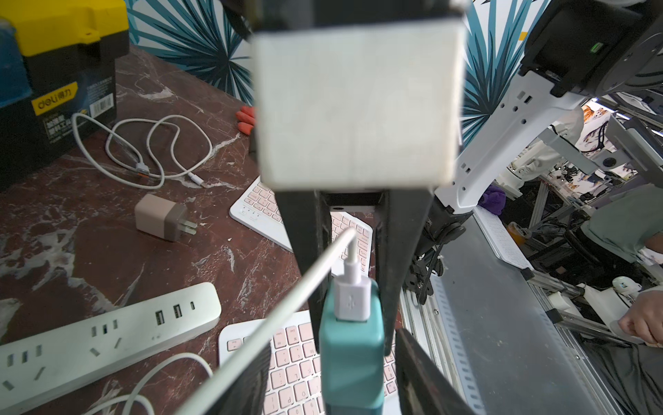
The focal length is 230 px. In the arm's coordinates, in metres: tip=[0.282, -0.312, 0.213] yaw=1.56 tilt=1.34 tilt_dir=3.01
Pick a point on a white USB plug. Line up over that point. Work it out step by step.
White USB plug: pixel (351, 284)
Where the gripper would land: (330, 338)
Gap right in the image ≈ -0.002 m
Gap up in the image ≈ 0.011 m
Image right, in the arm's axes = (cos(yaw), sin(yaw)) = (cos(1.56), sin(1.56)) = (0.011, 1.000)
Image up, in the arm's axes = (-sin(yaw), cos(yaw)) = (-1.000, 0.011)
Move = gap right * image right + gap up * image up = -0.002 * (0.011, 1.000) + 0.011 * (-1.000, 0.011) = (-0.011, -0.002) m
Target = tip + move = (0.282, -0.312) + (-0.011, -0.002) = (0.271, -0.314) m
Distance to move = sqrt((-0.011)^2 + (-0.002)^2) = 0.011 m
Already lined up (within 0.02 m)? 0.011 < 0.02, so yes
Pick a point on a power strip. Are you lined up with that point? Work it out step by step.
Power strip: pixel (171, 317)
Where the gripper would land: (330, 338)
Gap right in the image ≈ -0.081 m
Gap up in the image ≈ 0.060 m
Image right, in the arm's axes = (cos(yaw), sin(yaw)) = (cos(1.56), sin(1.56)) = (0.011, 1.000)
Image up, in the arm's axes = (-sin(yaw), cos(yaw)) = (-1.000, 0.011)
Move = gap right * image right + gap up * image up = -0.081 * (0.011, 1.000) + 0.060 * (-1.000, 0.011) = (-0.061, -0.080) m
Target = tip + move = (0.282, -0.312) + (-0.061, -0.080) = (0.221, -0.392) m
Distance to move = sqrt((-0.061)^2 + (-0.080)^2) = 0.101 m
Lined up (within 0.02 m)? 0.101 >= 0.02, so no
